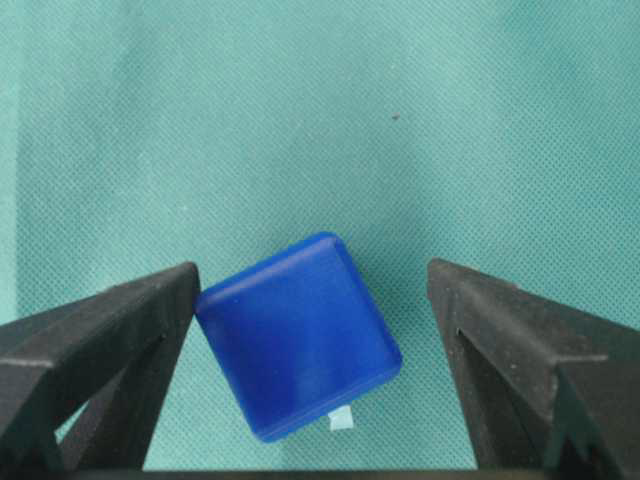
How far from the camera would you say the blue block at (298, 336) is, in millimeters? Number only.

148

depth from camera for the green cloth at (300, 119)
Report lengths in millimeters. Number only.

193

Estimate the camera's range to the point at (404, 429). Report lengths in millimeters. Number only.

186

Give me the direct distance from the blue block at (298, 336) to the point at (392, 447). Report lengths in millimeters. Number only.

57

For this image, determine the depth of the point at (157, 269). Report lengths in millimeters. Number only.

189

